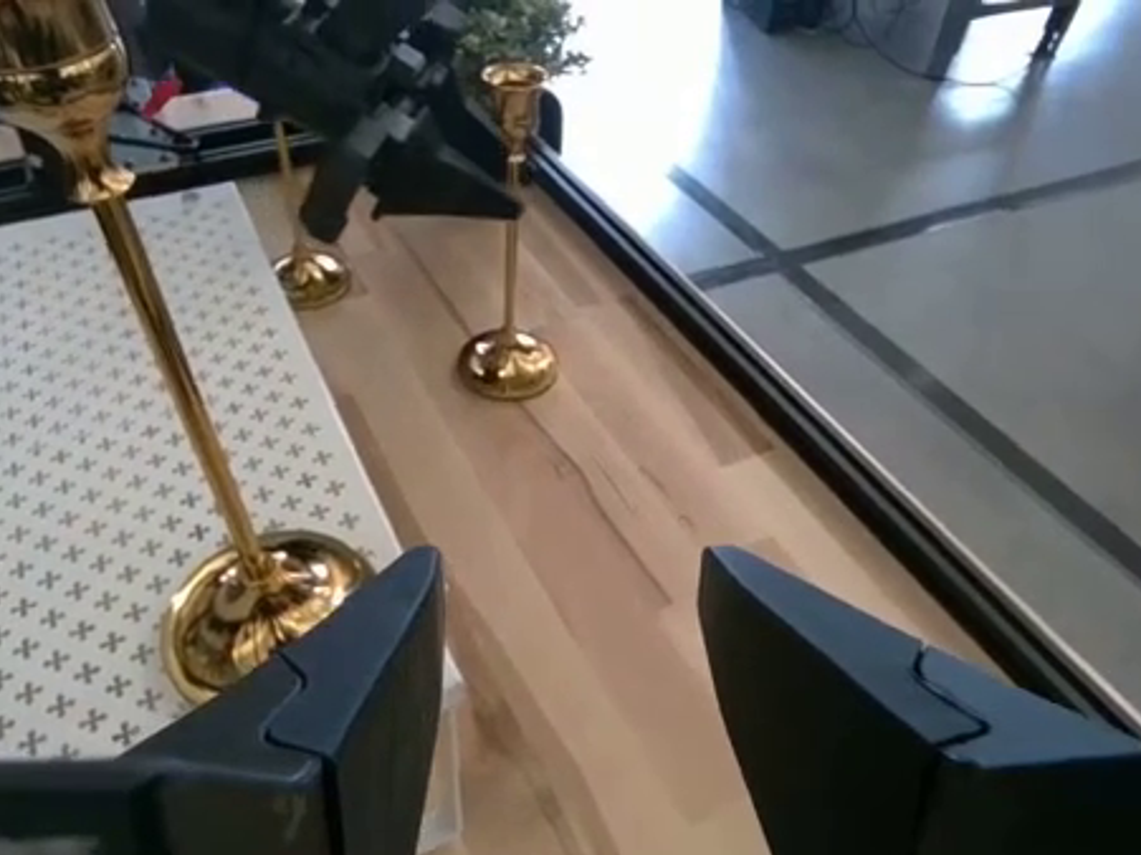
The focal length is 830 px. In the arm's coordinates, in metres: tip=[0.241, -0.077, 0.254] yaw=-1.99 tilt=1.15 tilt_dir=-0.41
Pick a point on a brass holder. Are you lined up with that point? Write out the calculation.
Brass holder: at (507, 362)
Spot straight below the gripper: below the picture
Offset right in the picture ≈ -0.018 m
Offset up in the picture ≈ 0.355 m
Picture right, in the arm's axes = (cos(yaw), sin(yaw)) = (cos(-1.99), sin(-1.99)) = (-0.407, -0.913)
Picture up, in the arm's axes = (-sin(yaw), cos(yaw)) = (0.913, -0.407)
Move = offset right × picture right + offset up × picture up = -0.018 × (-0.407, -0.913) + 0.355 × (0.913, -0.407) = (0.331, -0.128) m
Target = tip + move = (0.241, -0.077) + (0.331, -0.128) = (0.572, -0.205) m
Length of the move = √(0.331² + (-0.128)²) = 0.355 m
Lined up (within 0.02 m)? 0.355 ≥ 0.02, so no
